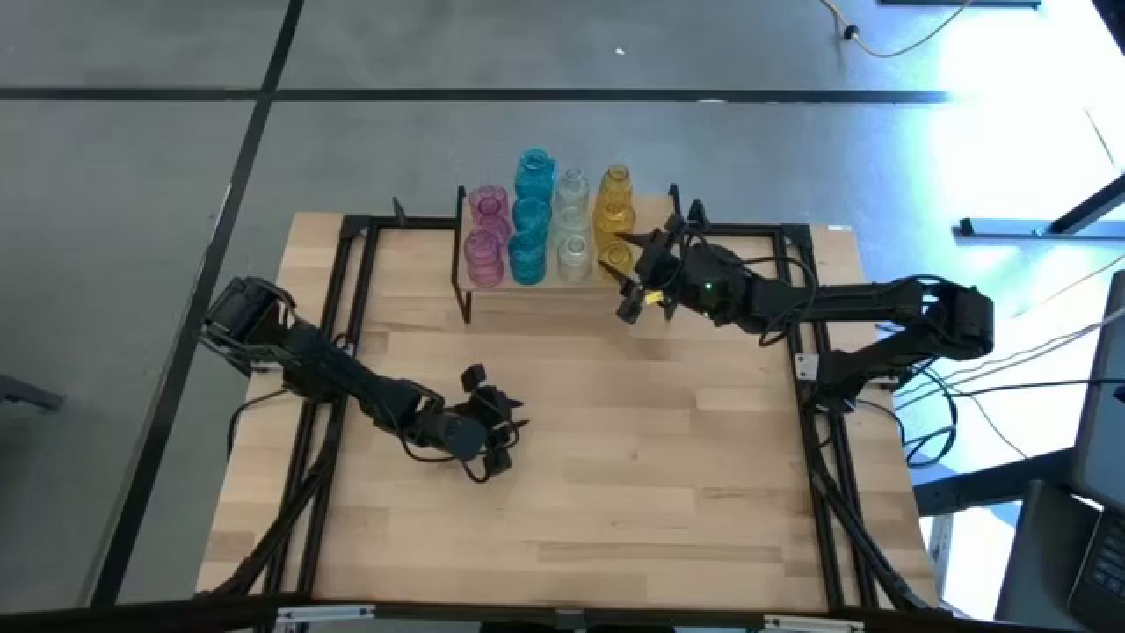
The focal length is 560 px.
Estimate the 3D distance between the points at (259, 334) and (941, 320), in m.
0.872
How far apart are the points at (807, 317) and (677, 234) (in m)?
0.221
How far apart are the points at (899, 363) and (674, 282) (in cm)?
33.9
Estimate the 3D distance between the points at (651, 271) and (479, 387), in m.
0.320
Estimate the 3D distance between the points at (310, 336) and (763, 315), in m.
0.598
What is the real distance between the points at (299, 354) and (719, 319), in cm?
57.7
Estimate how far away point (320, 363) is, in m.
0.716
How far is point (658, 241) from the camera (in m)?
0.861
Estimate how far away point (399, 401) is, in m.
0.812
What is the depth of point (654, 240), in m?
0.863
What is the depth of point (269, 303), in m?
0.710
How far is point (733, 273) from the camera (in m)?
0.743
